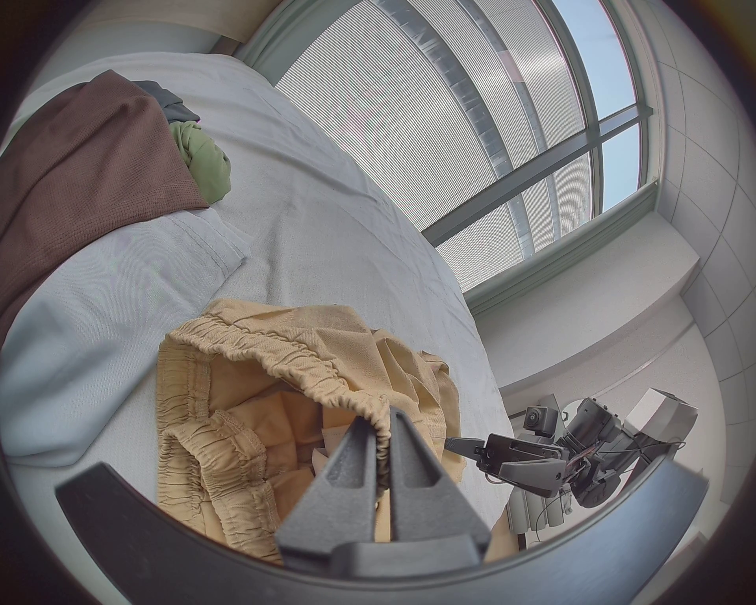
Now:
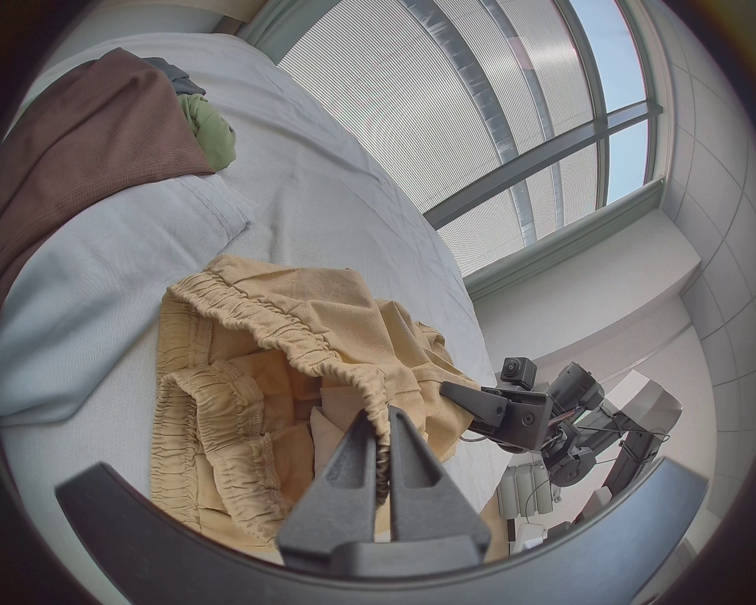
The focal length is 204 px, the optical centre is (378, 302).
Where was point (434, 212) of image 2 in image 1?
[432, 229]
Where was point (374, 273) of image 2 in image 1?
[374, 300]
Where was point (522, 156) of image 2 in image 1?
[517, 170]
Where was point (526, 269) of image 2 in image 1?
[526, 281]
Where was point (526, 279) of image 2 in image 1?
[526, 291]
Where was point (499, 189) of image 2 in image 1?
[496, 204]
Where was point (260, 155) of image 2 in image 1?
[257, 183]
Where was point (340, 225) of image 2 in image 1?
[338, 252]
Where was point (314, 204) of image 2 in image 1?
[312, 233]
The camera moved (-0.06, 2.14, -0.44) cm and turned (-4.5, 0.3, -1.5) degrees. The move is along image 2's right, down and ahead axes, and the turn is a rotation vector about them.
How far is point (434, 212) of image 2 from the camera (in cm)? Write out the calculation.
In image 1: (432, 229)
Lens distortion: small
With the camera's turn undone = (432, 229) rotated by (4.5, -0.3, 1.5) degrees = (435, 212)
Parallax in x = 435 - 434 = 1 px, too small to triangulate
Depth ≈ 139.9 cm
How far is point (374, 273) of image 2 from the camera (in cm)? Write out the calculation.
In image 1: (374, 300)
Lens distortion: small
With the camera's turn undone = (374, 300) rotated by (4.5, -0.3, 1.5) degrees = (373, 284)
Parallax in y = 284 - 273 = 11 px
Pixels from centre = 284 - 302 = -18 px
Depth = (focal length · move down - pixels from centre · move ahead) / parallax = (204 · 2.14 - (-18) · (-0.44)) / 11 = (436.56 - 7.92) / 11 = 428.64 / 11 = 39.0 cm
